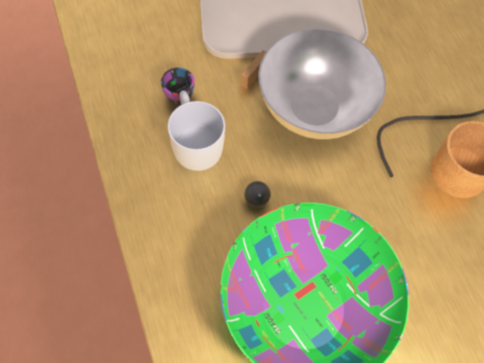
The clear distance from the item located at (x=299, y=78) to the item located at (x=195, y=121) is 6.9 cm.
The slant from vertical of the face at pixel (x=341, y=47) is 20 degrees.
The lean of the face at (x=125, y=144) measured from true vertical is 90 degrees.
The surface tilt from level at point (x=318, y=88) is 2 degrees.
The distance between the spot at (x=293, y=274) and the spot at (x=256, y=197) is 12.3 cm.
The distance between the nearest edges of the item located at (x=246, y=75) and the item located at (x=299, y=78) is 2.3 cm.
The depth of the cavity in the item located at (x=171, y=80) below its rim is 3.1 cm.
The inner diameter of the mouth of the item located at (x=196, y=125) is 7.9 cm.
